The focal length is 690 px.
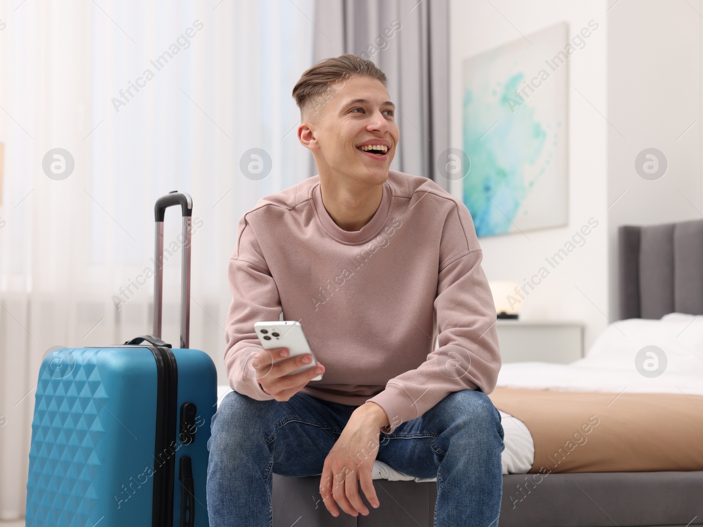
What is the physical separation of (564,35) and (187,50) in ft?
6.14

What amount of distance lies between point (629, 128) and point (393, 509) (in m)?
2.54

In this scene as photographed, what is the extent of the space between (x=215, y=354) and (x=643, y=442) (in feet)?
7.46

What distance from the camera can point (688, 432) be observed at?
1.63 meters

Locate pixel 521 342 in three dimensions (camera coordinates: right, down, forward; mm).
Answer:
(820, 380, 3294)

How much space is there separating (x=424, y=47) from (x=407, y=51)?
13 centimetres

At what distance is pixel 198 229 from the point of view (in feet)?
11.0

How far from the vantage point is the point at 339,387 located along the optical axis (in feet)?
4.41

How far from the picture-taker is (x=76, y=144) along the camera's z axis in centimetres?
307

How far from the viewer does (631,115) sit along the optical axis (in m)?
3.24

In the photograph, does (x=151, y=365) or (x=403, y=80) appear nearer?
(x=151, y=365)

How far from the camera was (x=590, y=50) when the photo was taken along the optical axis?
331cm

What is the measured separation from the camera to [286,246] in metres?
1.41

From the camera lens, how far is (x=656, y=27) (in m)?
3.30

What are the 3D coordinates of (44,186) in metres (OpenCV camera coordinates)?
(-1.34, -0.33, 2.99)

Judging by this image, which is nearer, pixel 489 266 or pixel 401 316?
pixel 401 316

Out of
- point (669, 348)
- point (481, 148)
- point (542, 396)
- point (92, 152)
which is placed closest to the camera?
point (542, 396)

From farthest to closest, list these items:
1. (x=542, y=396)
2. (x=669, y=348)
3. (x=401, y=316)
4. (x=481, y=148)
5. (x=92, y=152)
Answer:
(x=481, y=148)
(x=92, y=152)
(x=669, y=348)
(x=542, y=396)
(x=401, y=316)

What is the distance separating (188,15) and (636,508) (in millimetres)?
2954

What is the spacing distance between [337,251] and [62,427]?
68 centimetres

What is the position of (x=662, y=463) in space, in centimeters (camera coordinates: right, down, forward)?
(72, 46, 158)

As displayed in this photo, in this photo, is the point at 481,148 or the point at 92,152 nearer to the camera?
the point at 92,152

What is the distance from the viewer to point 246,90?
3532mm
